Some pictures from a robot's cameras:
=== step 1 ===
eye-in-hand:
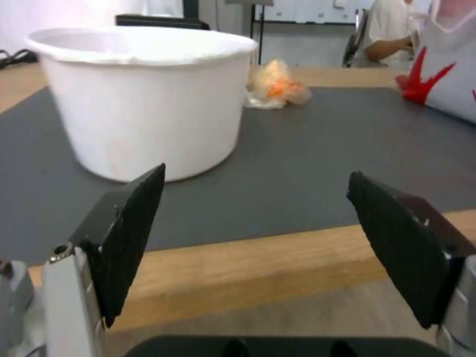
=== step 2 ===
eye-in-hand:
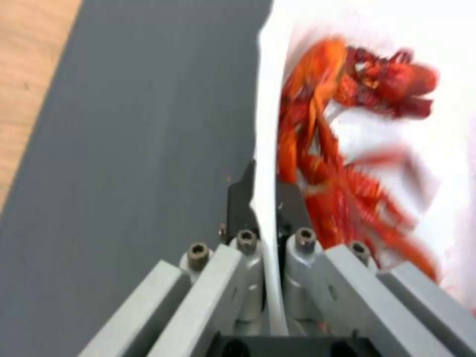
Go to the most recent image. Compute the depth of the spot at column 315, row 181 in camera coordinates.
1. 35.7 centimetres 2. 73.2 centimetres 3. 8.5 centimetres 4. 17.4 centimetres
4
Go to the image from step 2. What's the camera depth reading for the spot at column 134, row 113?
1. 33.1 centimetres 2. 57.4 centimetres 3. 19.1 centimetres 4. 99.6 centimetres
3
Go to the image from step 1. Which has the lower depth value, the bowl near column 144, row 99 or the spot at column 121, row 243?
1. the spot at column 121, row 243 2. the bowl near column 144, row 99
1
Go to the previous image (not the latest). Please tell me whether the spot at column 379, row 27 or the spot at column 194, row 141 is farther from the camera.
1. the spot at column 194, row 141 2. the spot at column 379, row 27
2
